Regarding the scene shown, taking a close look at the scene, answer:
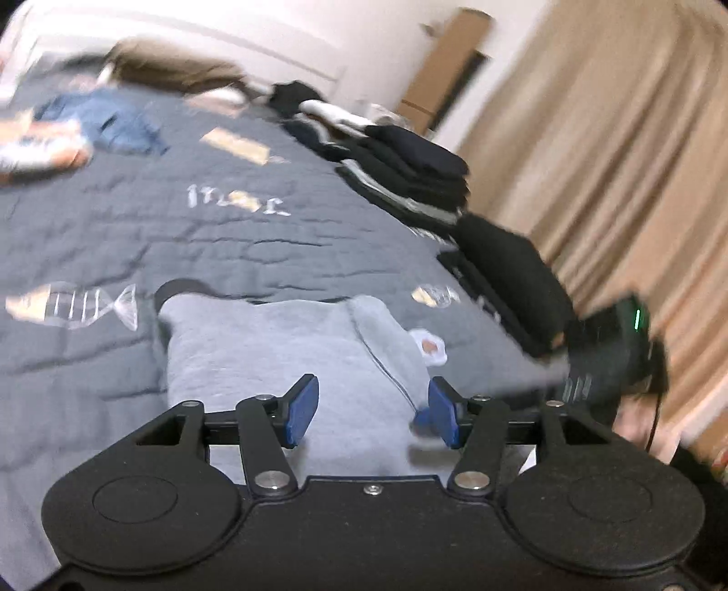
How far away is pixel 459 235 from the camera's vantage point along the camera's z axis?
0.74m

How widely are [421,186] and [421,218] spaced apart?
0.10 meters

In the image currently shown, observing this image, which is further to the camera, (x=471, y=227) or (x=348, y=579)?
(x=471, y=227)

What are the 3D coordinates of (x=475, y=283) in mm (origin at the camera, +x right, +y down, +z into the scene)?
(223, -34, 713)

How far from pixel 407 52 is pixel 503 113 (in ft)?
2.79

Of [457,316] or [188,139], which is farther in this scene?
[188,139]

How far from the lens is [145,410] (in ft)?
0.63

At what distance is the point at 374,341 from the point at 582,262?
1426mm

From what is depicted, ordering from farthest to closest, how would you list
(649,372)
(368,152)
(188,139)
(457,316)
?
(368,152) > (188,139) > (457,316) > (649,372)

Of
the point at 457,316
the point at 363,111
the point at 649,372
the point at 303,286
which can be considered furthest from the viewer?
the point at 363,111

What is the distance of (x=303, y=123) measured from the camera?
1202 millimetres

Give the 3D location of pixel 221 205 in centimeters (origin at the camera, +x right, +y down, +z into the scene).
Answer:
(-24.2, -15.2, 49.4)

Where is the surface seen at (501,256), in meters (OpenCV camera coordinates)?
(0.271, -0.091, 0.677)

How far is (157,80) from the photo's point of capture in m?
0.92

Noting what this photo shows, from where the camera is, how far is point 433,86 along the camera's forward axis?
1869 mm

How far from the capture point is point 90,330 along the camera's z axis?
0.21 metres

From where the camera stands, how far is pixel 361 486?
0.06 meters

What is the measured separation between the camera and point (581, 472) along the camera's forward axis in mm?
56

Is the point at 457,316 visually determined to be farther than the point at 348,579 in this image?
Yes

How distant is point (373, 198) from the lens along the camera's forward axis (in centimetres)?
93.2

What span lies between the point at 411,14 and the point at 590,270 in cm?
194.5

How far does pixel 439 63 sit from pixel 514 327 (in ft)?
6.60

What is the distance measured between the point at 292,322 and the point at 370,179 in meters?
0.76
